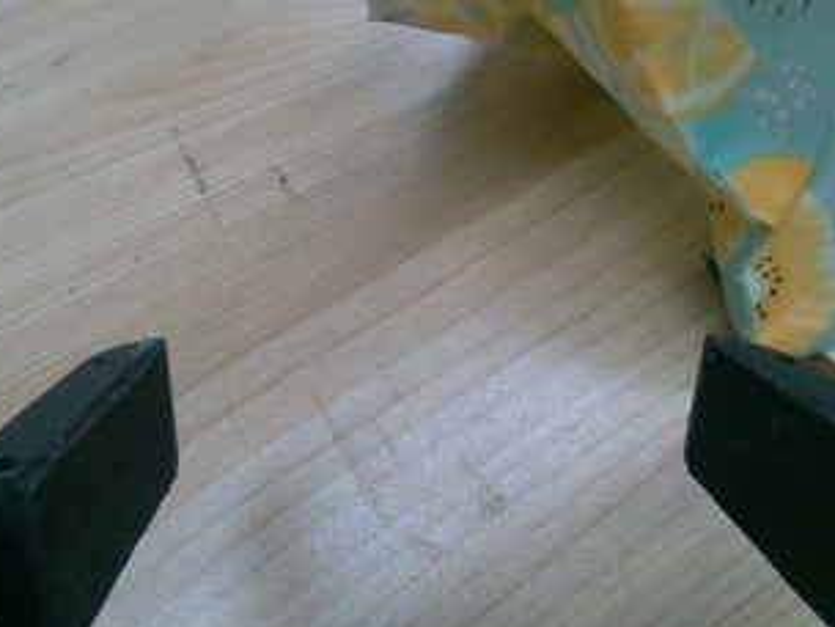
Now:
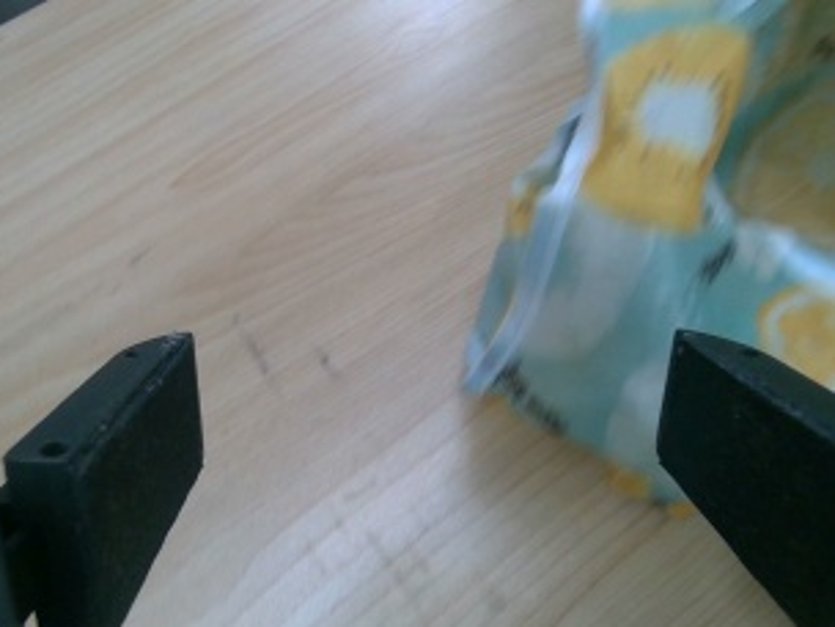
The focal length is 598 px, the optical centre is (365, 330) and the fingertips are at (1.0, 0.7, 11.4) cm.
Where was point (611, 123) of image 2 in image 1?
out of view
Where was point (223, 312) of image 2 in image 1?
[160, 121]
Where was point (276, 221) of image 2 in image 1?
[244, 25]
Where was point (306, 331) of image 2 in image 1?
[263, 146]
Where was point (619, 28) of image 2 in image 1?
out of view
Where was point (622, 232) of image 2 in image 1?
out of view
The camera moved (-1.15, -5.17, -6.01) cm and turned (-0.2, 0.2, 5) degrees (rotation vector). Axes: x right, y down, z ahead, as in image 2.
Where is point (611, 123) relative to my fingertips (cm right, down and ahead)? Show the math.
Same point in image 1: out of view, so can't triangulate
Estimated depth ~ 15.2 cm
Right of the camera = (x - centre x) * depth / focal length = (611 - 365) * 15.2 / 598 = 6.3 cm
Down from the camera = (y - centre y) * depth / focal length = (123 - 330) * 15.2 / 598 = -5.3 cm
Offset = (right, down, depth) - fingertips = (6.3, -5.3, 15.2) - (1.0, 0.7, 11.4) = (5.3, -6.0, 3.8) cm
Would the fingertips close on that exact spot? no
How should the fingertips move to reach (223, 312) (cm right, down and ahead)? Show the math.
Same point in image 1: (160, 121)
Lens distortion: small
Corrected for the turn = (160, 121) rotated by (0.2, -0.2, -5) degrees = (140, 137)
Parallax in y = 137 - 312 = -175 px
Pixels from centre = 137 - 330 = -193 px
Depth = (focal length * move down - pixels from centre * move ahead) / parallax = (598 * (-5.17) - (-193) * (-6.01)) / (-175) = (-3091.66 - 1159.93) / (-175) = -4251.59 / (-175) = 24.3 cm
Right of the camera = (x - centre x) * depth / focal length = (223 - 365) * 24.3 / 598 = -5.8 cm
Down from the camera = (y - centre y) * depth / focal length = (312 - 330) * 24.3 / 598 = -0.7 cm
Offset = (right, down, depth) - fingertips = (-5.8, -0.7, 24.3) - (1.0, 0.7, 11.4) = (-6.8, -1.4, 12.9) cm
Would the fingertips close on that exact spot? no
